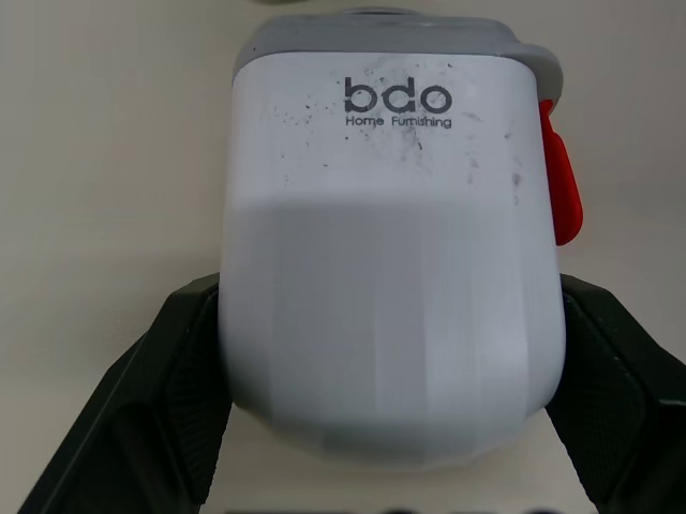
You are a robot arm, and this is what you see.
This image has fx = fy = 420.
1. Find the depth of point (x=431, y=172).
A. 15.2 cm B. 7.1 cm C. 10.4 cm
B
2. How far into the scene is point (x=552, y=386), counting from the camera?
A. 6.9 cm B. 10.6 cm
A
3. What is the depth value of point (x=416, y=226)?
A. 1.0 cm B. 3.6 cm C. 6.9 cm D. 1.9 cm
C
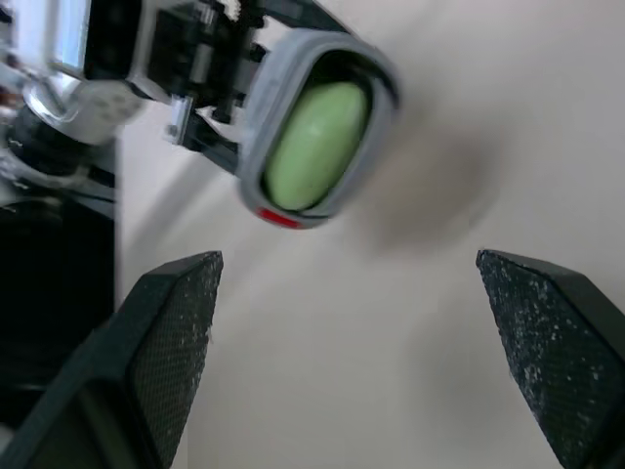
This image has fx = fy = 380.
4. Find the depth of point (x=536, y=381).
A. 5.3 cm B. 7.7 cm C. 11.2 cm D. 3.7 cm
B
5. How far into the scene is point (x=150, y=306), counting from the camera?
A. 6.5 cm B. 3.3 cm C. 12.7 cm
A
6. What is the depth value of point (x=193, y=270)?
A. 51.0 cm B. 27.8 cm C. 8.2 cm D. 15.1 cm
C
